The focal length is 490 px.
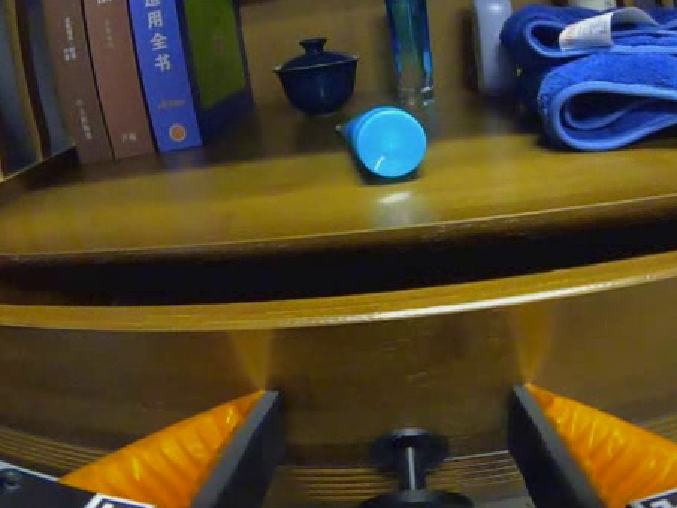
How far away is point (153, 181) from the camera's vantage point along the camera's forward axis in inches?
10.95

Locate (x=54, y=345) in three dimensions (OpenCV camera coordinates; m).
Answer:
(-0.095, 0.037, 0.141)

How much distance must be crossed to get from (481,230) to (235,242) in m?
0.089

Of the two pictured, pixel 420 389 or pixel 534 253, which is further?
pixel 534 253

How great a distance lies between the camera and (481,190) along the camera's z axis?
0.190 meters

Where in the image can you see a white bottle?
[489, 26]

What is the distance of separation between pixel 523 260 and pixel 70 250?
18.6 centimetres

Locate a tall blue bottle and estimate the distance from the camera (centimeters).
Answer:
[408,26], 35.8 centimeters

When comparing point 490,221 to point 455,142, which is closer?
point 490,221

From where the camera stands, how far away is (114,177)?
0.305m

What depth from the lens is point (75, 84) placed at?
0.332 meters

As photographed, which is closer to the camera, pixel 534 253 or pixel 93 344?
pixel 93 344

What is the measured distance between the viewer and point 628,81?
0.187 metres

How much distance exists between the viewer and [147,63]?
324 millimetres

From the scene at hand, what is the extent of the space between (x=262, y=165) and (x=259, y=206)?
71mm

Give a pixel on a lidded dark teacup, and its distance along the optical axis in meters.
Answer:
(316,76), 0.364 meters

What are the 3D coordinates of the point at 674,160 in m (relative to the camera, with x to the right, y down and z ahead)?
(0.155, -0.046, 0.184)

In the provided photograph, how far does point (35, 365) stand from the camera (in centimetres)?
14.7

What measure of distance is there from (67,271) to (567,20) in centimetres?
29.8

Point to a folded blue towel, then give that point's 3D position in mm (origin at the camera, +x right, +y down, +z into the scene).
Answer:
[665, 76], at (154, -93, 179)

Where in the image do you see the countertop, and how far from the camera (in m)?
[202,206], 0.222 m

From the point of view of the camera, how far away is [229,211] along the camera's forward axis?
0.210m

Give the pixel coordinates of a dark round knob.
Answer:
(413, 501)
